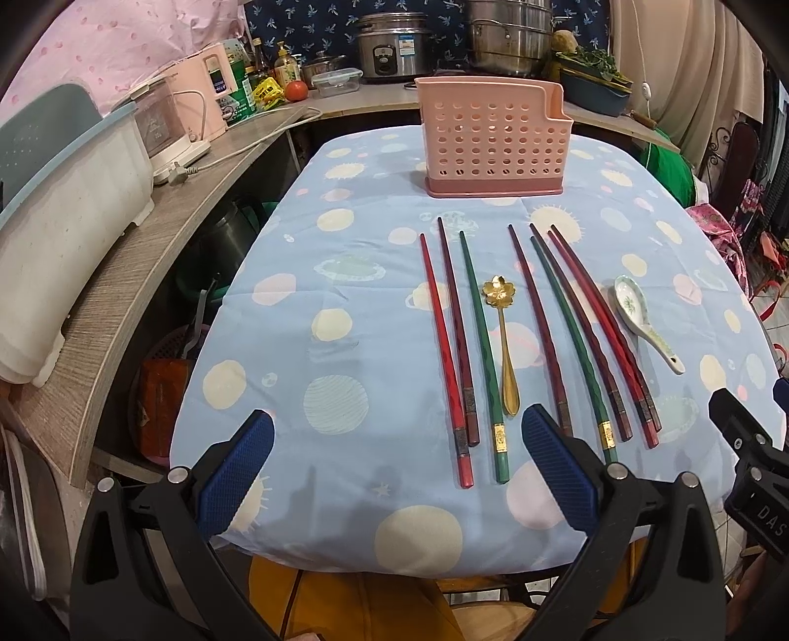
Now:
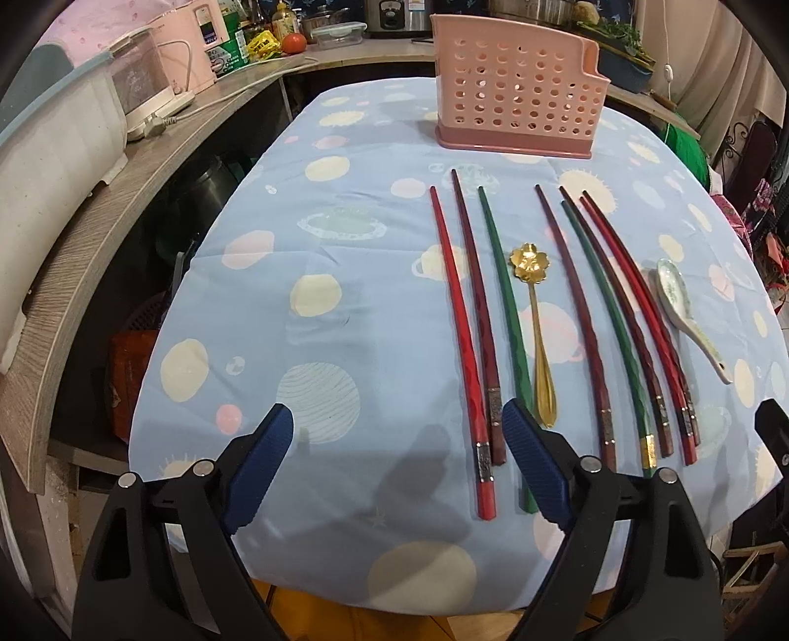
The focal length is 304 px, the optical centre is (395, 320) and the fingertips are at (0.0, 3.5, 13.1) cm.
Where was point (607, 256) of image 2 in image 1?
[568, 280]
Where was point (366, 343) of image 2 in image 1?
[371, 360]
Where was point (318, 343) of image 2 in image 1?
[335, 361]
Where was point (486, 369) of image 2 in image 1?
[462, 374]
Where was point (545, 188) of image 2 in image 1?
[516, 227]
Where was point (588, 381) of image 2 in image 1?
[547, 381]
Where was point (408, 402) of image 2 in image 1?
[403, 402]
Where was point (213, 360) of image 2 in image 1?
[250, 376]
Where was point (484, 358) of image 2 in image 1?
[461, 366]
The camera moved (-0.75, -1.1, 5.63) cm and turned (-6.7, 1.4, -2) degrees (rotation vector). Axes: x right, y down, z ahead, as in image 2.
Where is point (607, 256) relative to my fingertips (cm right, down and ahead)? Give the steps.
Match in image 1: (568, 280)
Lens distortion: too large to triangulate
Depth ≈ 19.5 cm
Right of the camera ≈ 16.8 cm
Down from the camera ≈ -5.1 cm
From the fingertips = (right, down, depth) - fingertips = (16.8, -5.1, 19.5) - (0.0, 3.5, 13.1) = (16.8, -8.6, 6.4) cm
Between the fingers? no
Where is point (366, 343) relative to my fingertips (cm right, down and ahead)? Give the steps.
Match in image 1: (371, 360)
Lens distortion: small
With the camera's turn undone = (371, 360) rotated by (6.7, -1.4, 2) degrees = (363, 323)
Disparity in y = 323 - 343 = -20 px
Pixels from centre = 323 - 320 = 3 px
Depth = (focal length × move down - pixels from centre × move ahead) / disparity = (304 × (-1.1) - 3 × 5.63) / (-20) = (-334.4 - 16.89) / (-20) = -351.29 / (-20) = 17.6 cm
Right of the camera = (x - centre x) × depth / focal length = (366 - 395) × 17.6 / 304 = -1.7 cm
Down from the camera = (y - centre y) × depth / focal length = (343 - 320) × 17.6 / 304 = 1.3 cm
From the fingertips = (right, down, depth) - fingertips = (-1.7, 1.3, 17.6) - (0.0, 3.5, 13.1) = (-1.7, -2.2, 4.5) cm
Between the fingers? no
